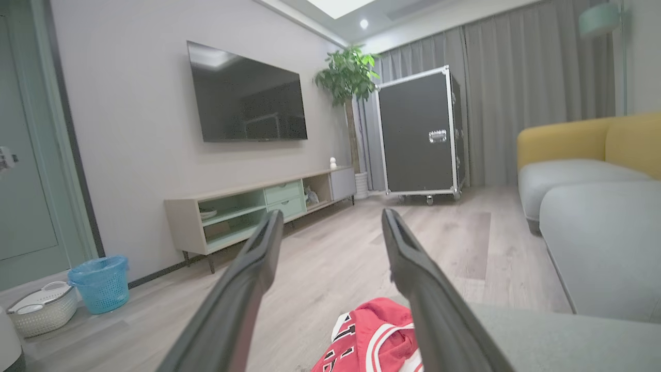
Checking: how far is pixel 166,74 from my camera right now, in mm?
around 1736 mm
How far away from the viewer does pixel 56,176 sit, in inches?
around 70.8 in
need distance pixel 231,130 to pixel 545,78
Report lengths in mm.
around 3429 mm
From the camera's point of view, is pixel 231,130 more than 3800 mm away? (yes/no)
no
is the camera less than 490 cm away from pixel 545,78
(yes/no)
yes
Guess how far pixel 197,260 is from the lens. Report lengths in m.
around 1.907 m
